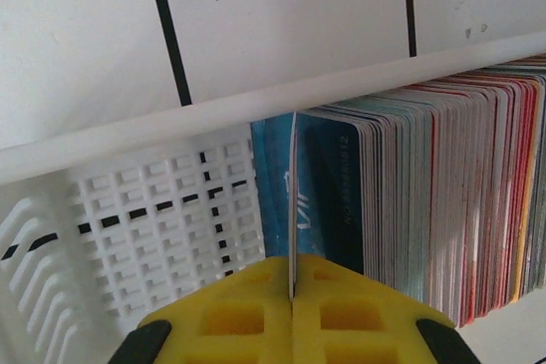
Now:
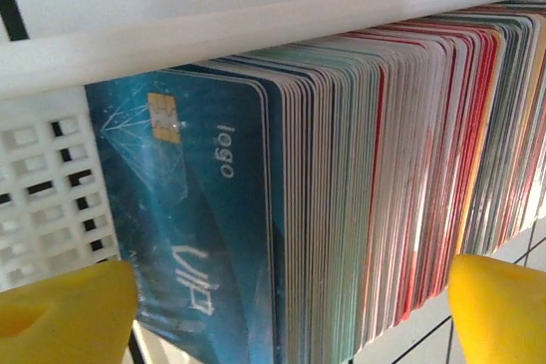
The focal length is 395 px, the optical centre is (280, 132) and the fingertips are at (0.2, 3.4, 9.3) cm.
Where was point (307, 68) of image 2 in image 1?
[377, 115]
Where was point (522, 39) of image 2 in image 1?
out of view
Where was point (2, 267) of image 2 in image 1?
[190, 245]
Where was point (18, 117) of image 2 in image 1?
[208, 143]
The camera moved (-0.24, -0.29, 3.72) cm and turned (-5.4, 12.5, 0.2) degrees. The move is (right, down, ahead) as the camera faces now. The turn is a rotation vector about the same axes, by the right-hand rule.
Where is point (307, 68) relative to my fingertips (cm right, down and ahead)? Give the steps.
Match in image 1: (377, 115)
Lens distortion: small
Without the rotation = (377, 115) rotated by (5.4, -12.5, -0.2) degrees = (289, 78)
Parallax in x = 289 − 307 = -18 px
Pixels from centre = 289 − 280 = 9 px
Depth = (focal length × move right − pixels from centre × move ahead) / parallax = (395 × (-0.24) − 9 × 3.72) / (-18) = (-94.8 − 33.48) / (-18) = -128.28 / (-18) = 7.1 cm
Right of the camera = (x − centre x) × depth / focal length = (307 − 280) × 7.1 / 395 = 0.5 cm
Down from the camera = (y − centre y) × depth / focal length = (68 − 132) × 7.1 / 395 = -1.2 cm
Offset = (right, down, depth) − fingertips = (0.5, -1.2, 7.1) − (0.2, 3.4, 9.3) = (0.3, -4.6, -2.2) cm
Would the fingertips close on that exact spot? no
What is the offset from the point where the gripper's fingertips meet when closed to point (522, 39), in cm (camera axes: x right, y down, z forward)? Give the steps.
Match in image 1: out of view, so can't triangulate
Estimated depth ≈ 10.8 cm
Right of the camera = (x − centre x) × depth / focal length = (522 − 280) × 10.8 / 395 = 6.6 cm
Down from the camera = (y − centre y) × depth / focal length = (39 − 132) × 10.8 / 395 = -2.5 cm
Offset = (right, down, depth) − fingertips = (6.6, -2.5, 10.8) − (0.2, 3.4, 9.3) = (6.4, -5.9, 1.5) cm
Would the fingertips close on that exact spot? no
